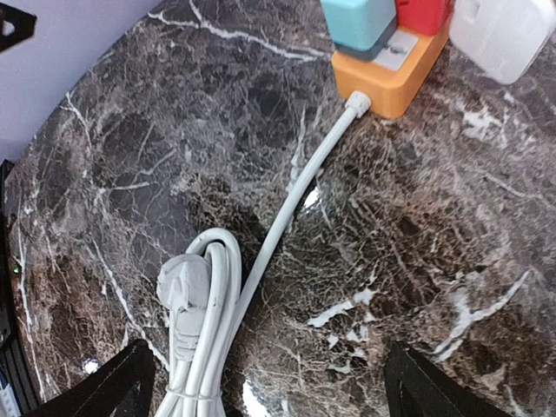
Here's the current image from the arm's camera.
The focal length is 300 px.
[request] If someone pokes the left side of the orange block at column 393, row 90 from the camera's perspective, does it slide farther or closer with respect to the white adapter at column 502, row 34?
a) farther
b) closer
[reply] b
[request] Sweeping across the image from its right edge, which of the teal plug at column 361, row 25 or the white adapter at column 502, row 34 would the gripper draw level with first?
a) the teal plug
b) the white adapter
[reply] b
[request] To drag the orange block at column 393, row 90 toward the middle of the image, which side of it do you hold, right or left?
a) left
b) right
[reply] a
[request] If the gripper ignored the item closer to the image's bottom edge, which of the red cube socket at column 423, row 16 or the orange block at column 393, row 90 would it pick?
a) the orange block
b) the red cube socket
[reply] b
